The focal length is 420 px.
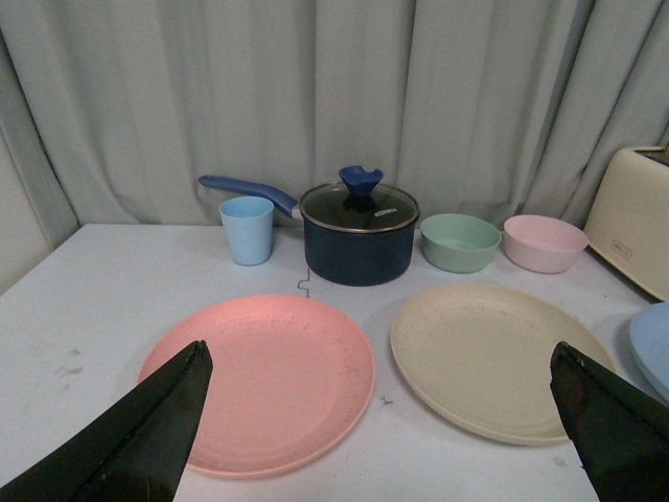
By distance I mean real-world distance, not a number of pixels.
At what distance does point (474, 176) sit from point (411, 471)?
46.5cm

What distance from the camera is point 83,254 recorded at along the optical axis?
24.85 inches

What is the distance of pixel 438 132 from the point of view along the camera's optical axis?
602 mm

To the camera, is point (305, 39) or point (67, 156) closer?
point (305, 39)

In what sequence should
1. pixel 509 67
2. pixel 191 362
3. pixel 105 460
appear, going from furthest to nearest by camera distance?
pixel 509 67, pixel 191 362, pixel 105 460

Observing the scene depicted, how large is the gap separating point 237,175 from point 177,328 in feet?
0.912

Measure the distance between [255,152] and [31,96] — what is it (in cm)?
30.9

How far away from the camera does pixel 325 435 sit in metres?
0.359

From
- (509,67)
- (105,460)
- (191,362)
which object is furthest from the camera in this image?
(509,67)

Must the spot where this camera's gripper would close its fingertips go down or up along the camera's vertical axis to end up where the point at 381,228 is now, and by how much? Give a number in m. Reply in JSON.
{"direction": "up", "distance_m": 0.057}

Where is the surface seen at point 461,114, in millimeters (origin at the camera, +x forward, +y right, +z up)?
(586, 180, 201)

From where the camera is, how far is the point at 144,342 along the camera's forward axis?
0.473m

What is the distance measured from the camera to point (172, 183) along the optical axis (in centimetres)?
64.9

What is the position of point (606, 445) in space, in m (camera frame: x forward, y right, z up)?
(0.082, 0.054, -0.037)

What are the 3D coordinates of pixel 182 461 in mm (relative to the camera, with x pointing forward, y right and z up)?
(88, -32, -43)

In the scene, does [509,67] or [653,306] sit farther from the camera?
[509,67]

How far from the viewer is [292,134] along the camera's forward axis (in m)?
0.606

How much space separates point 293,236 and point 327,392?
0.339 m

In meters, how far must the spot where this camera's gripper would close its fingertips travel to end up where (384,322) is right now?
0.414

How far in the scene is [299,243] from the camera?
67.8 centimetres

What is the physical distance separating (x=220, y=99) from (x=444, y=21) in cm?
31.0

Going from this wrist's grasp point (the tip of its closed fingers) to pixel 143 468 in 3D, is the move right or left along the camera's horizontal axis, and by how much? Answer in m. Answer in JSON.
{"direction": "left", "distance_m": 0.043}

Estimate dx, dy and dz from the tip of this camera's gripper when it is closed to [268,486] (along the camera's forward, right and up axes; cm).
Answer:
(22.8, -6.1, -16.2)

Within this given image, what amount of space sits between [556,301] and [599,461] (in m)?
0.528

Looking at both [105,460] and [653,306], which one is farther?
[653,306]

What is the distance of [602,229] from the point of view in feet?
2.088

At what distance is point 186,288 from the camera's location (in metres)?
0.565
